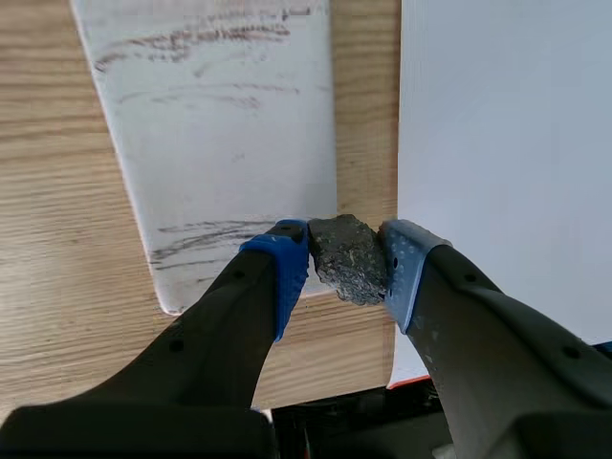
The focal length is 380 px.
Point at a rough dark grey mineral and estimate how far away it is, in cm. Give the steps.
Pixel: (345, 248)
Edges: (341, 215), (354, 302)
Size in the image = √((354 - 341)² + (302 - 215)²) = 88 px
True size ≈ 2.9 cm
Depth = focal length · true size / size in the image = 380 · 2.9 / 88 = 12.5 cm
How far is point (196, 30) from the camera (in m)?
0.090
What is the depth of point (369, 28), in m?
0.110
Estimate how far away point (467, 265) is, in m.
0.102
